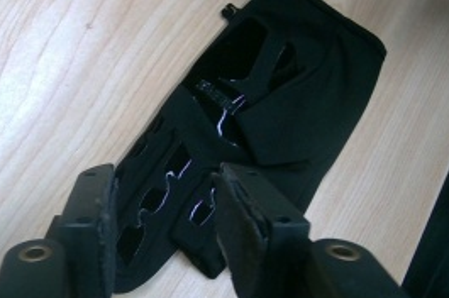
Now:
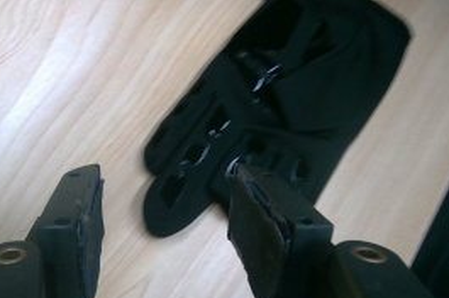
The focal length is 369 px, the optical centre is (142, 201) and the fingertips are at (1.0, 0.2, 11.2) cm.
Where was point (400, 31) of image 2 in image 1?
[372, 49]
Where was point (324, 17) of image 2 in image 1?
[290, 40]
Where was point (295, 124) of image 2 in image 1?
[264, 158]
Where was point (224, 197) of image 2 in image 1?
[188, 244]
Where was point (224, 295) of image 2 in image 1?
out of view
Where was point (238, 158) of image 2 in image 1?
[201, 201]
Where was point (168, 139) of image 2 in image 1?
[125, 184]
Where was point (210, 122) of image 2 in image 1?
[170, 163]
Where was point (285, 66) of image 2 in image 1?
[250, 96]
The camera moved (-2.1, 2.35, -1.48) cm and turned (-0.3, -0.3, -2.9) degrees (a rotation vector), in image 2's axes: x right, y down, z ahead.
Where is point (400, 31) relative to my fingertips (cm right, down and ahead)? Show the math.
Same point in image 1: (372, 49)
Lens distortion: small
Without the rotation = (372, 49) rotated by (0.3, 0.3, 2.9) degrees = (383, 58)
Disparity in y = 58 − 31 = 27 px
Pixels from centre = 58 − 201 = -143 px
Depth = (focal length × move down − pixels from centre × move ahead) / disparity = (369 × 2.35 − (-143) × (-1.48)) / 27 = (867.15 − 211.64) / 27 = 655.51 / 27 = 24.3 cm
Right of the camera ≈ 17.2 cm
Down from the camera ≈ -11.4 cm
Offset = (right, down, depth) − fingertips = (17.2, -11.4, 24.3) − (1.0, 0.2, 11.2) = (16.2, -11.6, 13.1) cm
Between the fingers? no
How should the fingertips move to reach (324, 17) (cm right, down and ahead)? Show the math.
Same point in image 1: (290, 40)
Lens distortion: small
Without the rotation = (290, 40) rotated by (0.3, 0.3, 2.9) degrees = (301, 45)
Disparity in y = 45 − 17 = 28 px
Pixels from centre = 45 − 201 = -156 px
Depth = (focal length × move down − pixels from centre × move ahead) / disparity = (369 × 2.35 − (-156) × (-1.48)) / 28 = (867.15 − 230.88) / 28 = 636.27 / 28 = 22.7 cm
Right of the camera ≈ 11.3 cm
Down from the camera ≈ -11.5 cm
Offset = (right, down, depth) − fingertips = (11.3, -11.5, 22.7) − (1.0, 0.2, 11.2) = (10.3, -11.7, 11.5) cm
Between the fingers? no
